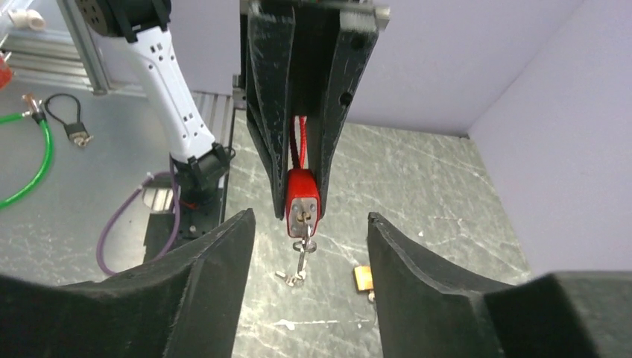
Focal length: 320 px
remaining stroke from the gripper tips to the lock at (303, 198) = 3 centimeters
